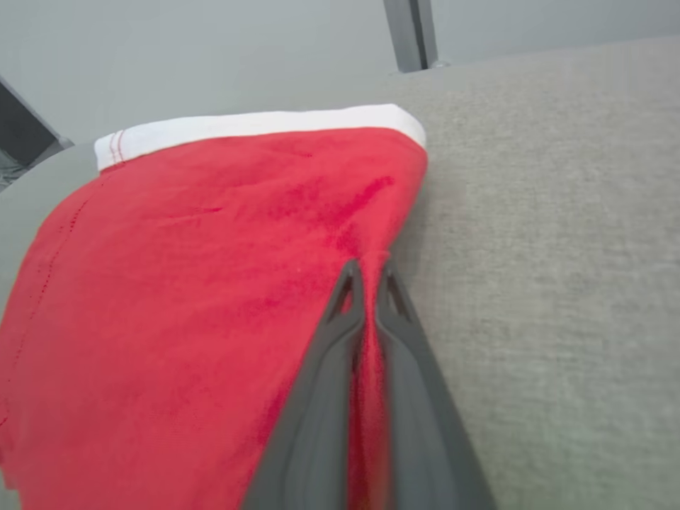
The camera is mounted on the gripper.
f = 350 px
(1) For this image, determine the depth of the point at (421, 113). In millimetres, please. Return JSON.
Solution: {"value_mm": 214}
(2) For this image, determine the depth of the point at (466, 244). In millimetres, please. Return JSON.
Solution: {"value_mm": 133}
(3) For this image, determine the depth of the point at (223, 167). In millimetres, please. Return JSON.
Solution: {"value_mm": 140}
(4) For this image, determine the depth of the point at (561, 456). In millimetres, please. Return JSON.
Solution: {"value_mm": 82}
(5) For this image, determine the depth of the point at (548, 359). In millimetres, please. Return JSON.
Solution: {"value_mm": 97}
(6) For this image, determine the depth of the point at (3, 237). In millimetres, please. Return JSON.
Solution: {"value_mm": 331}
